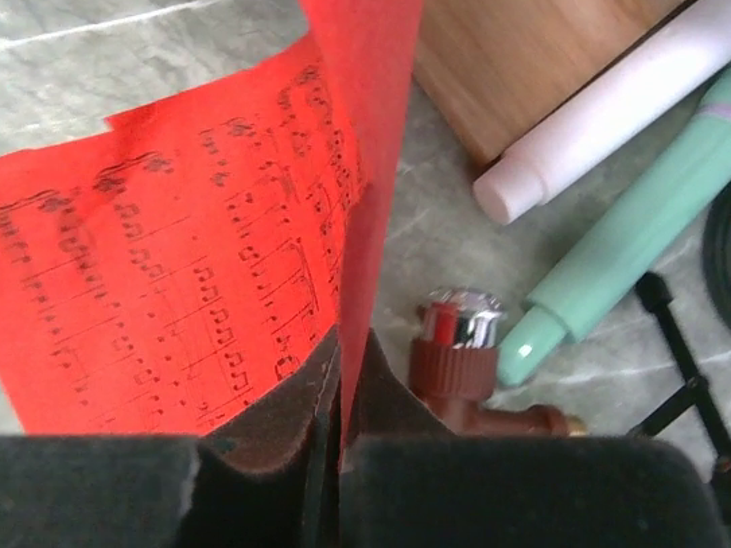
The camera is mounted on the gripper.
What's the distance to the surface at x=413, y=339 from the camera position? 25.2cm.
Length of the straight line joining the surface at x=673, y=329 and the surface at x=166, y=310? 22.8cm.
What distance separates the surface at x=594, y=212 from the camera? 29.7cm.
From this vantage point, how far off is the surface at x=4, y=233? 22.6cm.
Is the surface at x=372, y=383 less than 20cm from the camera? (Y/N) Y.
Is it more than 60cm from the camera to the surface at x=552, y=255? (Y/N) N.
